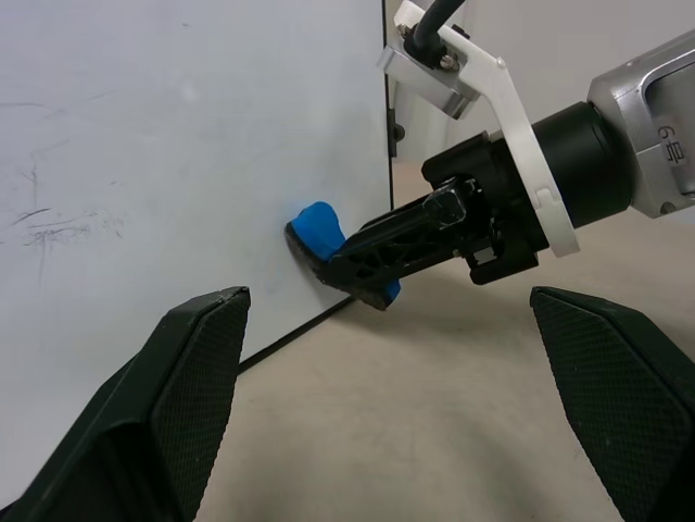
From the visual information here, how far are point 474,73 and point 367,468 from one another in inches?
6.04

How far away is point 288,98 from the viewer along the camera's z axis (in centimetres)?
20.0

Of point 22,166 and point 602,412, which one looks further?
point 22,166

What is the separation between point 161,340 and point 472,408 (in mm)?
166

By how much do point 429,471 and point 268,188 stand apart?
0.454 ft

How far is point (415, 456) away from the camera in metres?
0.173

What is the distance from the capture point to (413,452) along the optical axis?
17.5 cm

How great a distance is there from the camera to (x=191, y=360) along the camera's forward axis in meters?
0.070

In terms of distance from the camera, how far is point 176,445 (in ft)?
0.212

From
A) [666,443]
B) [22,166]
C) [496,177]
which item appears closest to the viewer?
[666,443]

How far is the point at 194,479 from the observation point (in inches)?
2.79

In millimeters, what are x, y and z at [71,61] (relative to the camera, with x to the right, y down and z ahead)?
(-85, -62, 131)

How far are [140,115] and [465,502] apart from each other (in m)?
0.181

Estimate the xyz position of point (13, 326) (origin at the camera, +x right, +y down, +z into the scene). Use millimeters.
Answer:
(-100, 19, 127)

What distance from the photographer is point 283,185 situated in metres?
0.205

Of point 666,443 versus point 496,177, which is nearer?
point 666,443

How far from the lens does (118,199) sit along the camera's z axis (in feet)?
0.483

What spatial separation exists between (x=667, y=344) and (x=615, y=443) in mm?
19

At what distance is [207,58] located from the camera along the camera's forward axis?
16.7cm

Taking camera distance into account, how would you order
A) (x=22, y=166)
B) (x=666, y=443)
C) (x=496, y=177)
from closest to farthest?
(x=666, y=443)
(x=22, y=166)
(x=496, y=177)

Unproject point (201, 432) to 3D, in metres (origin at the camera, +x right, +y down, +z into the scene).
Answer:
(-0.025, 0.029, 0.074)

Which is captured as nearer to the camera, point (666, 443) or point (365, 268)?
point (666, 443)

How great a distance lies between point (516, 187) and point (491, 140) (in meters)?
0.023
